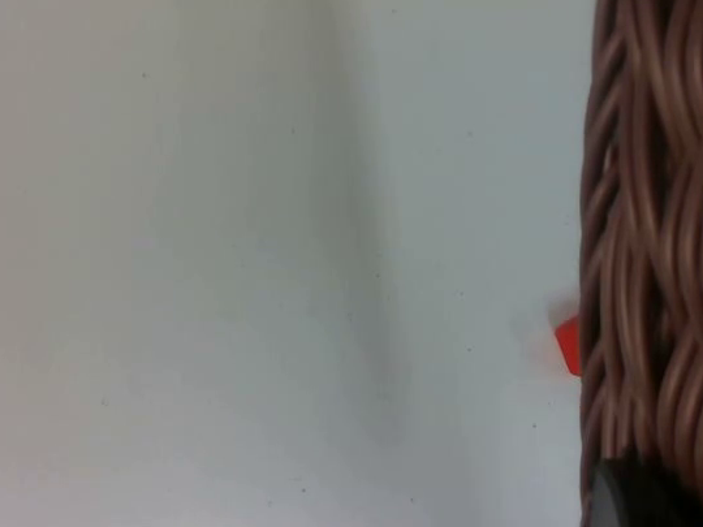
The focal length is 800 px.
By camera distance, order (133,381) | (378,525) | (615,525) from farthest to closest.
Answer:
(378,525) → (133,381) → (615,525)

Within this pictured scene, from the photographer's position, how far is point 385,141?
1.271 ft

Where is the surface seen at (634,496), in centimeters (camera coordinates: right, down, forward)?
(4.4, 3.6, 12.3)

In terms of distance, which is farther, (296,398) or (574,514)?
(574,514)

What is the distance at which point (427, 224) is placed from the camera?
395 millimetres

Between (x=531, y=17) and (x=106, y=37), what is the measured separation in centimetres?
23.2

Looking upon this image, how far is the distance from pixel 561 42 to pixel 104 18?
250 mm

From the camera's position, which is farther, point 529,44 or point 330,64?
point 529,44

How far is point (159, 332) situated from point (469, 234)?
0.545 feet

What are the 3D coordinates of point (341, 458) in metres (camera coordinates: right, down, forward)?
(-0.004, 0.088, 0.358)

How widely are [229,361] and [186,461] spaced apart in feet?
0.145

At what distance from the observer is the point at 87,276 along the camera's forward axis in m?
0.314

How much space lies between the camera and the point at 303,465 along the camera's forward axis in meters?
0.349

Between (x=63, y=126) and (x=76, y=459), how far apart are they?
0.420ft

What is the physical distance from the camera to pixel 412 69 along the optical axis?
0.400 m

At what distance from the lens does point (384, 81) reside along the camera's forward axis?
0.391m

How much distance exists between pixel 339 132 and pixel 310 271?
0.068m

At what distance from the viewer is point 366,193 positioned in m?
0.379

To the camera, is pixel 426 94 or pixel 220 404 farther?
pixel 426 94

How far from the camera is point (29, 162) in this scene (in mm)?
308

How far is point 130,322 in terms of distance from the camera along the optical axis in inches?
12.57

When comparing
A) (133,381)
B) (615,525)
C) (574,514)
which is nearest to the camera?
(615,525)

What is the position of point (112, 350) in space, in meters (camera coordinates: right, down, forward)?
(-0.094, 0.034, 0.315)
